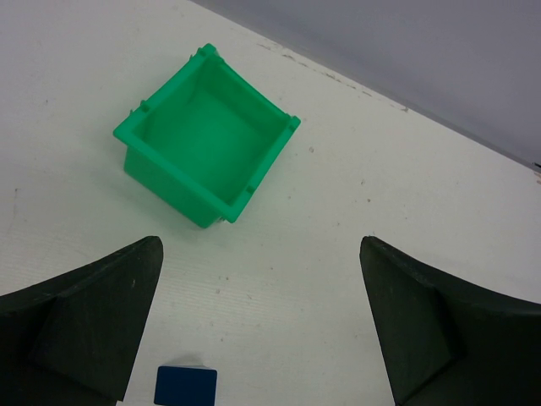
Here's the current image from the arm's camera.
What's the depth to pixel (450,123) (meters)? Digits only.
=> 0.655
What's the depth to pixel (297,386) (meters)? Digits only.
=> 0.339
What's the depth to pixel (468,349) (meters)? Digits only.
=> 0.069
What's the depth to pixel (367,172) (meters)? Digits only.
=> 0.488
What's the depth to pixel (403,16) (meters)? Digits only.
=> 0.477
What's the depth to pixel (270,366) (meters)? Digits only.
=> 0.333
